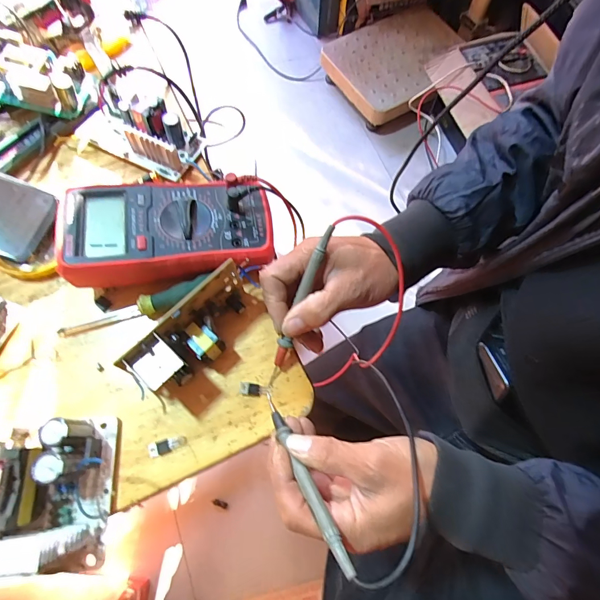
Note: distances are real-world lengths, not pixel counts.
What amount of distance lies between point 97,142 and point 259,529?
0.73 m

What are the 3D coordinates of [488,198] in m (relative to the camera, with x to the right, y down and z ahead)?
(0.160, -0.086, 0.318)

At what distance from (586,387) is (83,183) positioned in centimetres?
49.1

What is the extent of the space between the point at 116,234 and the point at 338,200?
2.791ft

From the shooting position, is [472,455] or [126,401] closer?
[472,455]

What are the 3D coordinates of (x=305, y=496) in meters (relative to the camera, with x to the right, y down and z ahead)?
(0.004, 0.135, 0.254)

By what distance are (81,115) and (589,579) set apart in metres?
0.58

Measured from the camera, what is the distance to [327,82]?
1.20 meters

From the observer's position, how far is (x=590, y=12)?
269 millimetres

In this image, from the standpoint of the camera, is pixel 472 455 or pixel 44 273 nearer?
pixel 472 455

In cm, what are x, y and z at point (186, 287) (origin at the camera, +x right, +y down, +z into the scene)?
(-10.3, -1.1, 33.9)

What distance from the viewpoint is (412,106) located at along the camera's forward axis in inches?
41.55

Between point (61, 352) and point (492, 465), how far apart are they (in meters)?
0.37

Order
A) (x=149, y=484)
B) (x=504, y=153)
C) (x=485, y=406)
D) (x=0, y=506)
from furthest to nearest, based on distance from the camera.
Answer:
(x=485, y=406) > (x=504, y=153) > (x=149, y=484) > (x=0, y=506)

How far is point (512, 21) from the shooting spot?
4.783ft

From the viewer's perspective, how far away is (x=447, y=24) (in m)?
1.21

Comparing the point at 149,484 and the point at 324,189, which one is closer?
the point at 149,484

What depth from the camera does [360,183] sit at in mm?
1095

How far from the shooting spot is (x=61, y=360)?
329 millimetres

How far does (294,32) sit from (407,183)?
2.220 ft

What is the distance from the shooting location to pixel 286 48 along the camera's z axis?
1251 mm

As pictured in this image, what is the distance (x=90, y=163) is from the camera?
1.323 feet

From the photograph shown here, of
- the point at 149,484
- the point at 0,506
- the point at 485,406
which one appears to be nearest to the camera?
the point at 0,506
